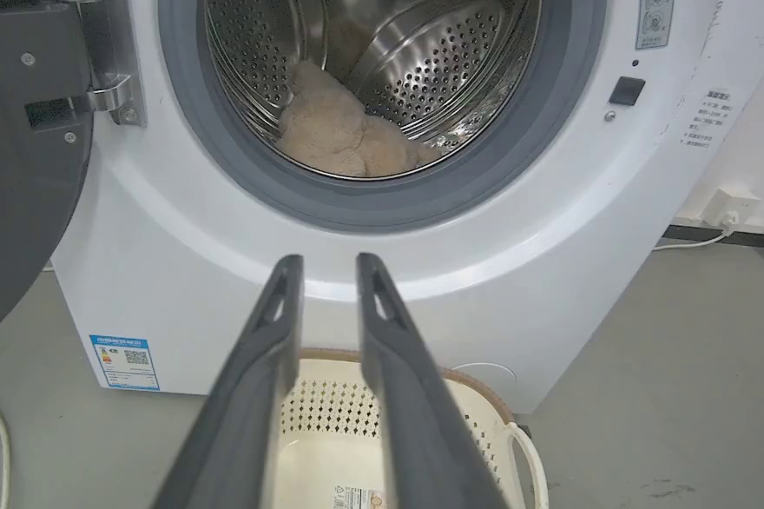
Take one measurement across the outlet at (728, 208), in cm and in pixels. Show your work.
True span ≈ 10.5 cm
Edges: (717, 227), (742, 189)
Span in pixels = sqrt((742 - 717)^2 + (227 - 189)^2) = 45 px
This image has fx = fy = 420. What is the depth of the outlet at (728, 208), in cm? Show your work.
Depth = focal length * true span / span in pixels = 420 * 10.5 / 45 = 98.0 cm
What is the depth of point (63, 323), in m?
0.67
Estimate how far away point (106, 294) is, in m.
0.46
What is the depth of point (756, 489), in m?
0.58
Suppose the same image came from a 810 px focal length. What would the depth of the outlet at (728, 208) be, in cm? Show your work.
Depth = focal length * true span / span in pixels = 810 * 10.5 / 45 = 189.0 cm
